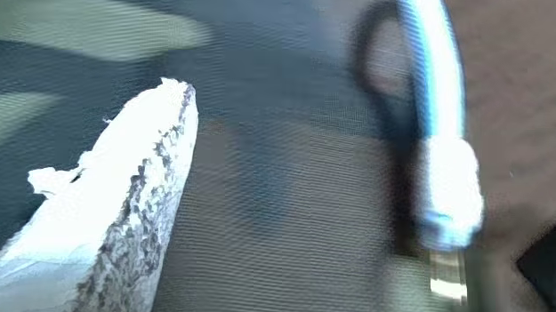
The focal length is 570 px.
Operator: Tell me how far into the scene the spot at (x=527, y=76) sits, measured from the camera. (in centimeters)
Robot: about 22.8 cm
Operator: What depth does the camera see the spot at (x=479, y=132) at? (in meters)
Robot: about 0.253 m
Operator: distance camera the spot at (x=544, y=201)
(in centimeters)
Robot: about 28.2 cm
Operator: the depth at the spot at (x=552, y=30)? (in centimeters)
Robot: about 21.0 cm
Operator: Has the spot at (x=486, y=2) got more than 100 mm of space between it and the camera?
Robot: yes
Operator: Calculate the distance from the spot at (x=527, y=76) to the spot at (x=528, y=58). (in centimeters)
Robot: about 0.9 cm
